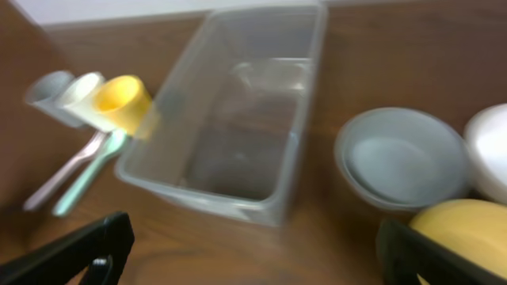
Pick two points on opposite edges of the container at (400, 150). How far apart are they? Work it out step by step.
True size ≈ 12.0 cm
Edge pixels: (399, 108), (403, 210)
Apparent size = √((403 - 399)² + (210 - 108)²) = 102 px
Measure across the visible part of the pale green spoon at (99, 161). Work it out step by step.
True size ≈ 16.3 cm
Edge pixels: (57, 215), (123, 132)
Apparent size = √((123 - 57)² + (215 - 132)²) = 106 px
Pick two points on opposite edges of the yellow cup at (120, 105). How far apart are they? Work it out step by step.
True size ≈ 7.6 cm
Edge pixels: (110, 120), (139, 79)
Apparent size = √((139 - 110)² + (120 - 79)²) = 50 px
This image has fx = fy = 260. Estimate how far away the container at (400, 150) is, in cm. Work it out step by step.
Depth = focal length · true size / apparent size = 260 · 12.0 / 102 = 30.6 cm
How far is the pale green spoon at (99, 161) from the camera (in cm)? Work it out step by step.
Depth = focal length · true size / apparent size = 260 · 16.3 / 106 = 40.0 cm
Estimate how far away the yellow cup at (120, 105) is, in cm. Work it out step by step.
Depth = focal length · true size / apparent size = 260 · 7.6 / 50 = 39.5 cm
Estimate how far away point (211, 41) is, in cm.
41.4
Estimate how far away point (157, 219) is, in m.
0.347
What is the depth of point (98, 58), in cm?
66.8
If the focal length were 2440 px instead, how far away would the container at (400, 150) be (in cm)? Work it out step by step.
Depth = focal length · true size / apparent size = 2440 · 12.0 / 102 = 287.1 cm
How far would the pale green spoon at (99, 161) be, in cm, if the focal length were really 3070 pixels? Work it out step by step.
Depth = focal length · true size / apparent size = 3070 · 16.3 / 106 = 472.1 cm
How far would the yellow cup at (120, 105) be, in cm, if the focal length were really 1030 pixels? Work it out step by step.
Depth = focal length · true size / apparent size = 1030 · 7.6 / 50 = 156.6 cm
